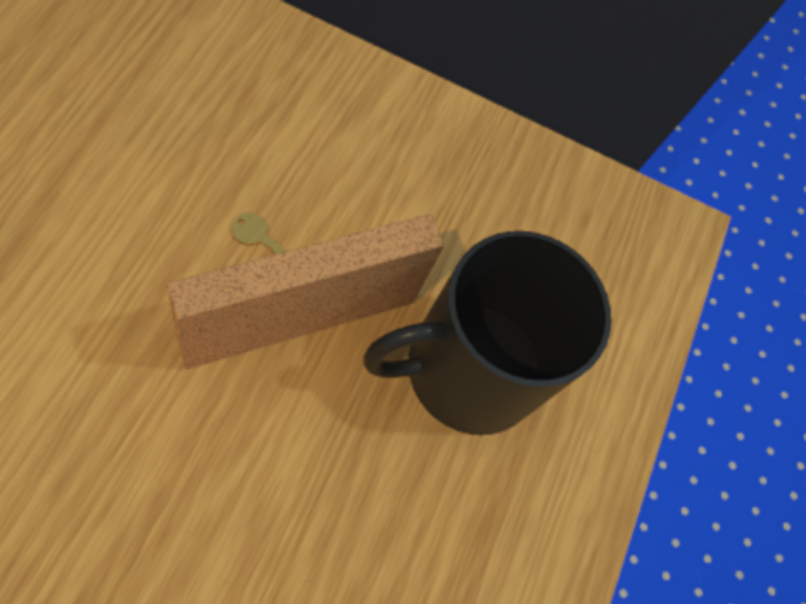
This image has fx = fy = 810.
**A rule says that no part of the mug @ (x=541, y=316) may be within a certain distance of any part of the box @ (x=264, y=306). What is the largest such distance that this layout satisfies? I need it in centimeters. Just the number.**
1.3

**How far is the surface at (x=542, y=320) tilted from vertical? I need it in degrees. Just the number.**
0

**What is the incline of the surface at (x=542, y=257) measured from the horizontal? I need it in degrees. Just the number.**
90

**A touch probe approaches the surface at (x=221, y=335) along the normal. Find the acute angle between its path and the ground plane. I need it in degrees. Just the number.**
0

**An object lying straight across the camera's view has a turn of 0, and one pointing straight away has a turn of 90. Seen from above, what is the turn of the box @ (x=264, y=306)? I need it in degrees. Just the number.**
21

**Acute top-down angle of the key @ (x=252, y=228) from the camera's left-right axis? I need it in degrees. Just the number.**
21

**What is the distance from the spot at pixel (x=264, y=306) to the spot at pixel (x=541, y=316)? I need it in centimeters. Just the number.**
16.7

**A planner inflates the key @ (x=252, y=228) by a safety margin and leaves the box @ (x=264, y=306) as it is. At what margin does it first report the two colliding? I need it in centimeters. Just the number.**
2.6

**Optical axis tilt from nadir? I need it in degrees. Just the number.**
25

